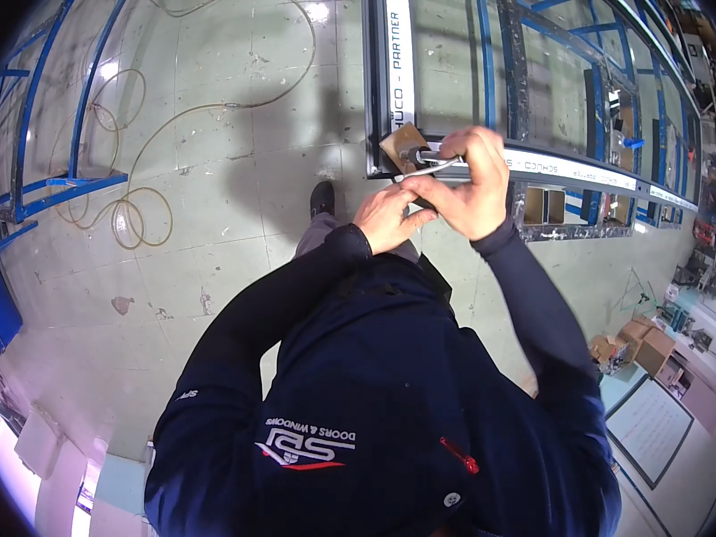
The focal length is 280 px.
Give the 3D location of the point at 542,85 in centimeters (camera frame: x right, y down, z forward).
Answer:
(117.3, -119.0, 118.5)

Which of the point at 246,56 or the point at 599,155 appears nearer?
the point at 599,155

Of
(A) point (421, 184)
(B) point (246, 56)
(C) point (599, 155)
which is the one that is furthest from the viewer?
(B) point (246, 56)

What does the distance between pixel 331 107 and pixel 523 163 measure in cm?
95.9

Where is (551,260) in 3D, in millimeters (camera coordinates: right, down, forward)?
(1492, -66, 1751)

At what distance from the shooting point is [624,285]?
87.29 inches

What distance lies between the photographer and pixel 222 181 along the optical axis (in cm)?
112.9

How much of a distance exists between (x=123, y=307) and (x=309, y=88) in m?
1.63

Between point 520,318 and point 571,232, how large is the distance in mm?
559

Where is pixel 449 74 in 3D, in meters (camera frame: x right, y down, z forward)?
(0.461, -1.011, 1.111)

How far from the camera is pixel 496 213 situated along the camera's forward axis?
0.835 feet

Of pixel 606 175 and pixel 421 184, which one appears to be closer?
pixel 421 184

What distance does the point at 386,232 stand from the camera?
1.286 ft

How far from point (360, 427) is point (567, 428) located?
208 mm

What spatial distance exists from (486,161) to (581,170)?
0.54m

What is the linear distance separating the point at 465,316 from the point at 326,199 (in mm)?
1189

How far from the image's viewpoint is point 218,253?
4.177 ft

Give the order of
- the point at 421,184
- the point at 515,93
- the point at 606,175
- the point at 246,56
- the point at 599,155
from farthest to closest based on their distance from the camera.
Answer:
the point at 246,56 > the point at 599,155 > the point at 606,175 > the point at 515,93 > the point at 421,184

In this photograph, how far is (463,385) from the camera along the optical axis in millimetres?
210

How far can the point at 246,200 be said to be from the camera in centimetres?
119.5

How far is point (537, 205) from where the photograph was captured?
60.2 centimetres

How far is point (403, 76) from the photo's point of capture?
360 mm

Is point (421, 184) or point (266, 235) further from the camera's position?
point (266, 235)
